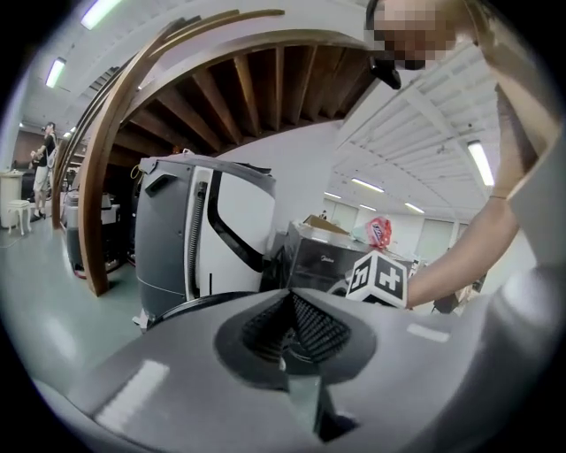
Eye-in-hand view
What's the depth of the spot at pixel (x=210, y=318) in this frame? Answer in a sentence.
It's 62 mm away.
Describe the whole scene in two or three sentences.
A fisheye view looks out over a grey gripper in a bright indoor space with a curved wooden staircase overhead. A large grey and white machine stands beneath the stairs, next to a dark box-shaped appliance with items on top. A person whose face is blurred leans in on the right with an arm near a black and white marker cube, and another person stands far off on the left.
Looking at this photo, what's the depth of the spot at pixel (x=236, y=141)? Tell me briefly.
Roughly 1451 mm.
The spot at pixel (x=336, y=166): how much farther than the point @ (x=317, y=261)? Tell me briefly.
About 3197 mm.
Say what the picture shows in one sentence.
It shows a wide-angle gripper view of a room with a wooden staircase, a grey and white machine, and a person reaching in beside a patterned cube.
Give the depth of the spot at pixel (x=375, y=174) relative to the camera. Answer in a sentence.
It's roughly 3180 mm from the lens.
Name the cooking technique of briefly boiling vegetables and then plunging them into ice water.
Blanching
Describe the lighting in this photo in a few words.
Bright indoor lighting from ceiling lights
